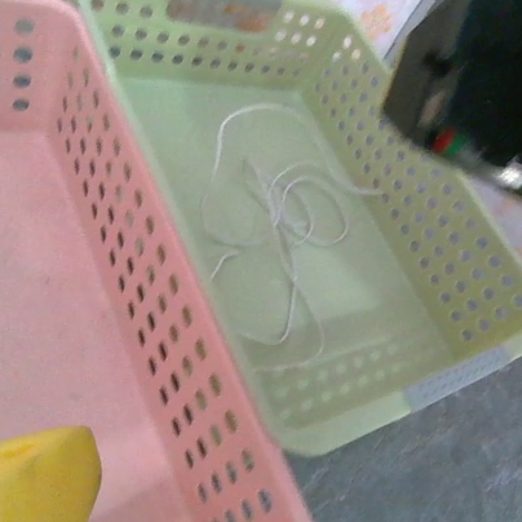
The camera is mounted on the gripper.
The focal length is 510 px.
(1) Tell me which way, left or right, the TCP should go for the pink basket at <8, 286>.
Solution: Left, judging by the image.
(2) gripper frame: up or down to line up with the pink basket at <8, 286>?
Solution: It's down in the gripper's frame.
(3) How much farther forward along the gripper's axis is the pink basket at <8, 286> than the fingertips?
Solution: 136 mm.
